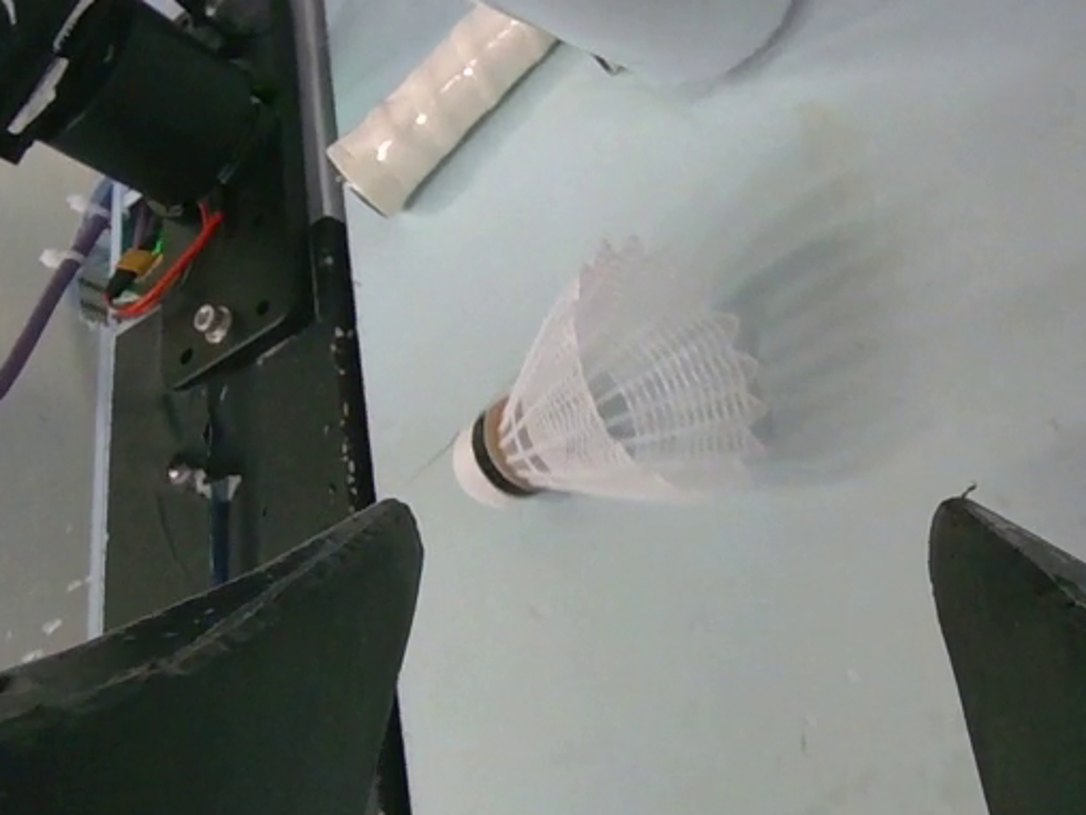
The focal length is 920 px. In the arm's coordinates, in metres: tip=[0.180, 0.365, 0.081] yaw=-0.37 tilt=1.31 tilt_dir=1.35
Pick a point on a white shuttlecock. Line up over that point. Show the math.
White shuttlecock: at (623, 418)
Where the gripper would land: (822, 592)
Error right in the picture ≈ -0.034 m
Error up in the picture ≈ 0.037 m
Picture right, in the arm's axes = (cos(yaw), sin(yaw)) = (cos(-0.37), sin(-0.37)) = (0.932, -0.362)
Picture up, in the arm's axes = (-sin(yaw), cos(yaw)) = (0.362, 0.932)
Move = error right × picture right + error up × picture up = -0.034 × (0.932, -0.362) + 0.037 × (0.362, 0.932) = (-0.018, 0.047) m
Goal = tip + move = (0.180, 0.365) + (-0.018, 0.047) = (0.162, 0.412) m
Length of the move = √((-0.018)² + 0.047²) = 0.050 m
Lined up before moving (within 0.02 m)? 0.050 ≥ 0.02, so no
